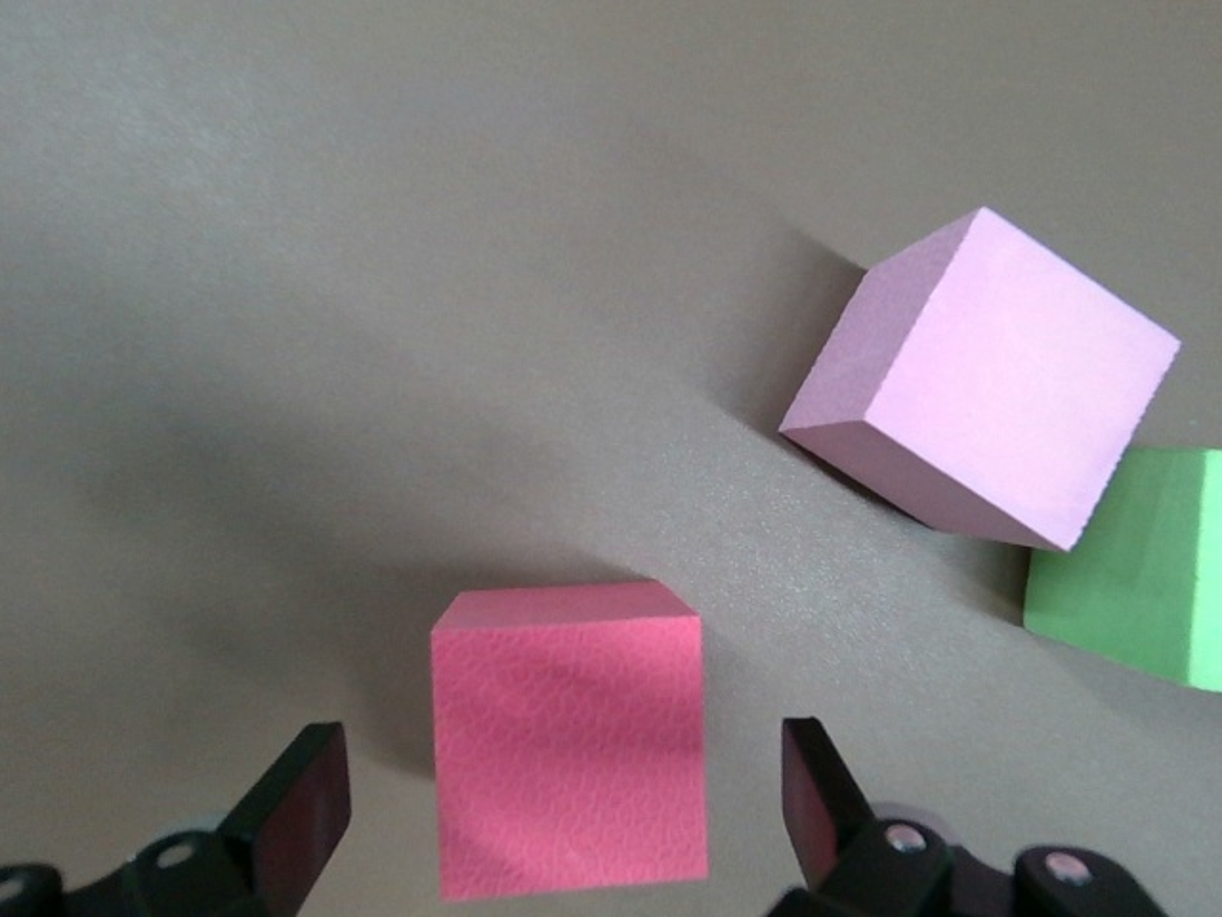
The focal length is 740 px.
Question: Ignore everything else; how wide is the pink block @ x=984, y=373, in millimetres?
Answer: My estimate is 82 millimetres.

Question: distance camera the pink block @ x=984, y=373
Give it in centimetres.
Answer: About 17.3 centimetres.

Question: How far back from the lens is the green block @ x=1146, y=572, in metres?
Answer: Roughly 0.191 metres from the viewpoint.

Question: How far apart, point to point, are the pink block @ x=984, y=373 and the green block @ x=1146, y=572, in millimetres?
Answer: About 74 millimetres.

